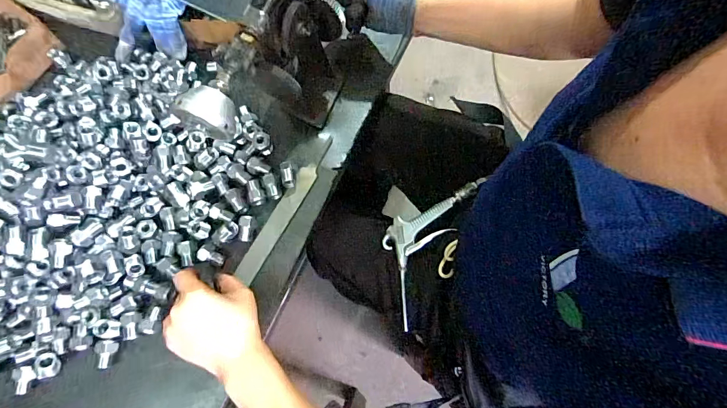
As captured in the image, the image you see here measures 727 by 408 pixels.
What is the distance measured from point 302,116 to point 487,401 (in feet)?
1.443

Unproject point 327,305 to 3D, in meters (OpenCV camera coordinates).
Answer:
(-0.104, 0.291, 1.059)

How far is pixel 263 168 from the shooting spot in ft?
1.507

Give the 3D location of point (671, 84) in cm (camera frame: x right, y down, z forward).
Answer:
(15.5, -6.0, 18.6)

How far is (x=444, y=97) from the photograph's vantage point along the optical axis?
1196 millimetres

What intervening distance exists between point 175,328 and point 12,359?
230mm

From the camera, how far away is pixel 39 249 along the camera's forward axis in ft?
1.286

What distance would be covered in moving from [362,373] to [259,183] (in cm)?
68.6

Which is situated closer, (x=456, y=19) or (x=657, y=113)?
(x=657, y=113)

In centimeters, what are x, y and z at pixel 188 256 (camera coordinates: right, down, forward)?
(-20.5, 6.2, 43.3)

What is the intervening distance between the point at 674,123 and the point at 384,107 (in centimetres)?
43.3

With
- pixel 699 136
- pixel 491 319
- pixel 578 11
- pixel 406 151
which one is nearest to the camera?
pixel 699 136

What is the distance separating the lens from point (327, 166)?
1.571ft

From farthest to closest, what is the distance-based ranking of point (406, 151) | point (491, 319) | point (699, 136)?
point (406, 151), point (491, 319), point (699, 136)

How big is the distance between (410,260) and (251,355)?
279 mm

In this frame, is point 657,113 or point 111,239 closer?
point 657,113

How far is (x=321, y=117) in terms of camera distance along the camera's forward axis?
496mm

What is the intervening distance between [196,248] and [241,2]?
0.345 m

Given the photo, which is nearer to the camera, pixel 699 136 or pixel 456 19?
pixel 699 136

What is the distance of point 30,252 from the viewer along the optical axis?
395 mm

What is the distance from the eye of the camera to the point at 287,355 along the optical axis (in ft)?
3.191

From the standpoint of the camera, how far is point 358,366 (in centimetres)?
96.1

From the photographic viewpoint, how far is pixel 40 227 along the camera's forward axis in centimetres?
40.3
